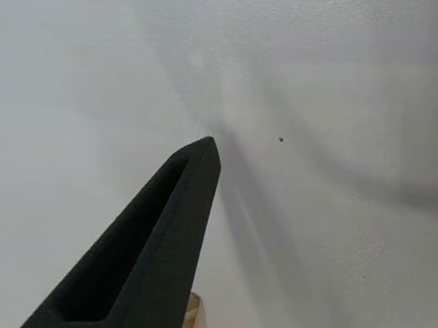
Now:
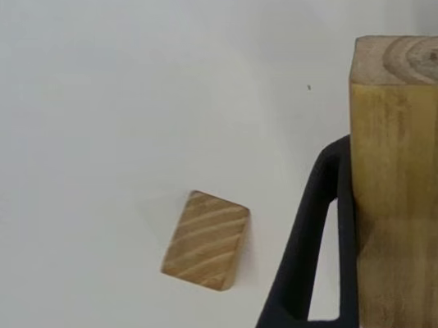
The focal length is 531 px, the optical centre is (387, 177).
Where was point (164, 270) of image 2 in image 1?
out of view
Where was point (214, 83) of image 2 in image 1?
[144, 129]
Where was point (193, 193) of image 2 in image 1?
hidden
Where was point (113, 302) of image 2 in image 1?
out of view
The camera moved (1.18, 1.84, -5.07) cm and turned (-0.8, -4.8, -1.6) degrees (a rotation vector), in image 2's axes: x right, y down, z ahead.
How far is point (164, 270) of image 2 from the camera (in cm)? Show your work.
Match in image 1: out of view, so can't triangulate
Estimated depth ≈ 22.0 cm
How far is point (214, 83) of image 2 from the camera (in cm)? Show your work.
Match in image 1: (144, 129)
Lens distortion: small
With the camera's turn undone = (144, 129) rotated by (0.8, 4.8, 1.6) degrees = (197, 117)
Shift in y = 117 - 83 = 34 px
Pixels from centre = 117 - 177 = -60 px
Depth = (focal length * move down - pixels from centre * move ahead) / shift = (531 * 1.84 - (-60) * (-5.07)) / 34 = (977.04 - 304.2) / 34 = 672.84 / 34 = 19.8 cm
